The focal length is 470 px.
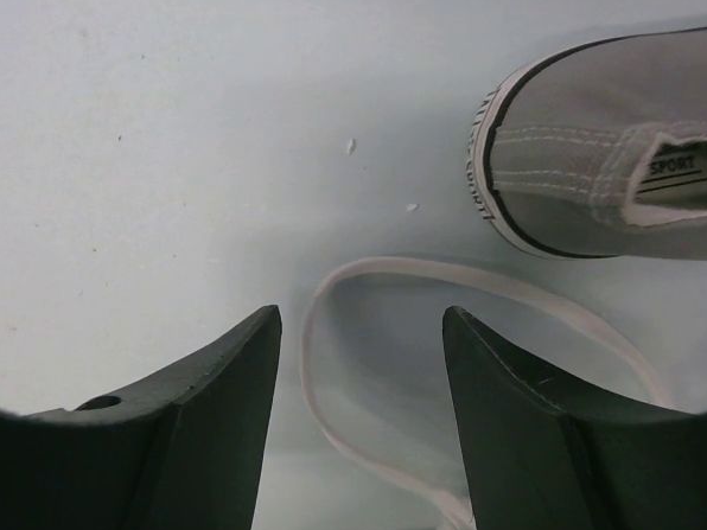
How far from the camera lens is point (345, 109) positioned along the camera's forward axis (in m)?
0.163

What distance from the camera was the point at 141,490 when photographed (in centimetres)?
6.2

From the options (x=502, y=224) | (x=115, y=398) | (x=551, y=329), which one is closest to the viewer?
(x=115, y=398)

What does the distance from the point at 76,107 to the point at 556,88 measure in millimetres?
157

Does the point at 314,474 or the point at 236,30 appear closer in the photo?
the point at 236,30

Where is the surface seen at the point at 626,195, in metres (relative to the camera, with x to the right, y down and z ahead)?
(0.055, -0.014, 0.092)

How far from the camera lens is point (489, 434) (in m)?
0.098

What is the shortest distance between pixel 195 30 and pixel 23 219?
9.1 centimetres

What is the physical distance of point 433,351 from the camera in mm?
175

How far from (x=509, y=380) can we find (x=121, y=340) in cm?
14.4

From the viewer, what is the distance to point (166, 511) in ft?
0.229

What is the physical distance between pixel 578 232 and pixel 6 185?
0.614ft

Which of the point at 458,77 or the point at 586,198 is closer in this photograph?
the point at 586,198

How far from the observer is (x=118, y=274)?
6.67 inches

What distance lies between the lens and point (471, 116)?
16.4 centimetres

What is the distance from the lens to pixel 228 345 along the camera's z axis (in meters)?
0.109

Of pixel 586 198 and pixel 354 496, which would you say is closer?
pixel 586 198

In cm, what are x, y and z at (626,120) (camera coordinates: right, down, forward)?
(6.6, -3.5, 11.0)

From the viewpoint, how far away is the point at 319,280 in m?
0.171

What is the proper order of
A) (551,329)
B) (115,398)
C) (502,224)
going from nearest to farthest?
(115,398) → (502,224) → (551,329)

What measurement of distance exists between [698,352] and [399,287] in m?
0.121

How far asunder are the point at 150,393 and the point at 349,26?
0.135 m

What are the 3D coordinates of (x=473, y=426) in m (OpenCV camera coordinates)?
(0.029, 0.039, 0.111)
